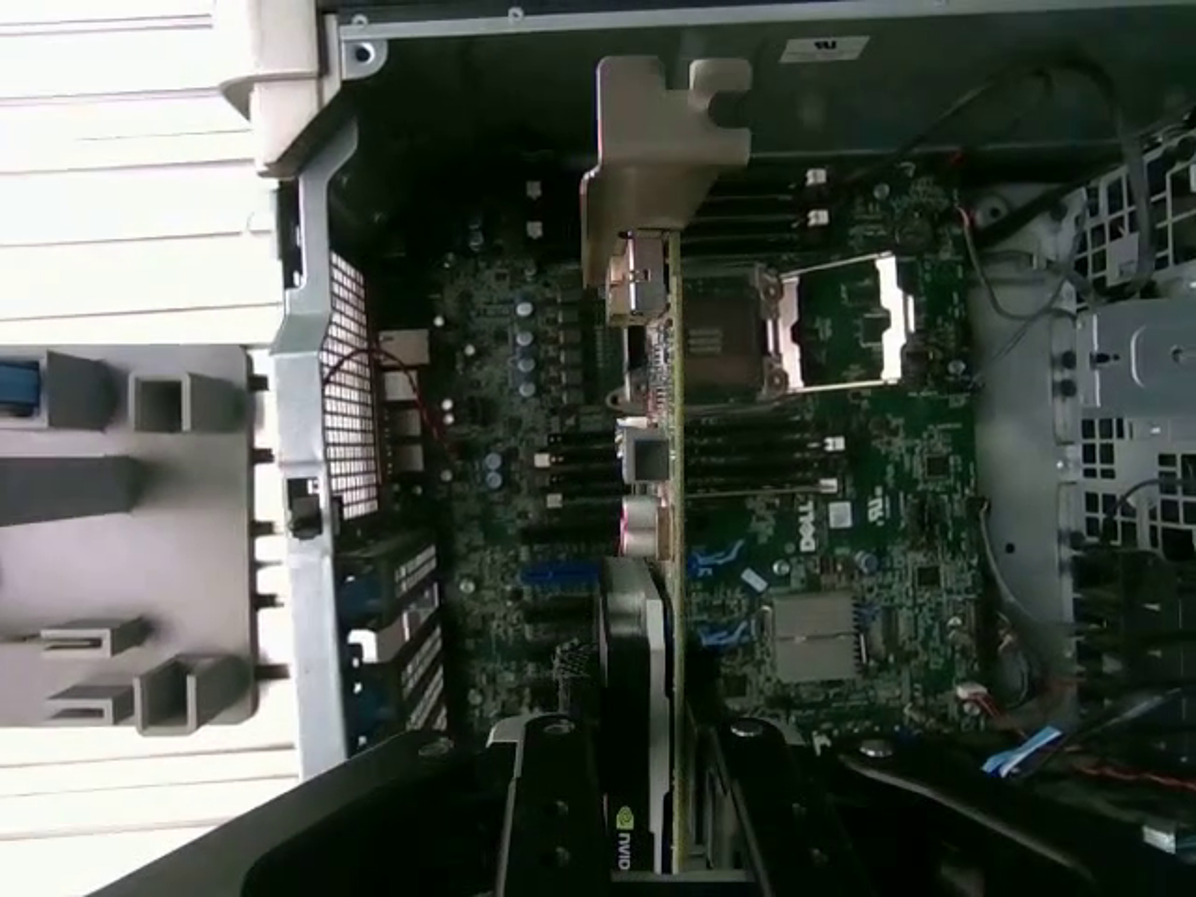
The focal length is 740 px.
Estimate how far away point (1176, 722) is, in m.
0.314
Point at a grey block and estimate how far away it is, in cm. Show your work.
Pixel: (43, 490)
Edge pixels: (71, 459), (72, 519)
Apparent size = sqrt((72 - 71)^2 + (519 - 459)^2) = 60 px
Physical size: about 2.8 cm
Distance = focal length * physical size / apparent size = 740 * 2.8 / 60 = 34.5 cm
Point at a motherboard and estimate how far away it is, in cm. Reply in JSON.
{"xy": [815, 387], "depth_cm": 38.1}
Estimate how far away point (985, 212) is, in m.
0.403
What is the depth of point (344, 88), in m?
0.237
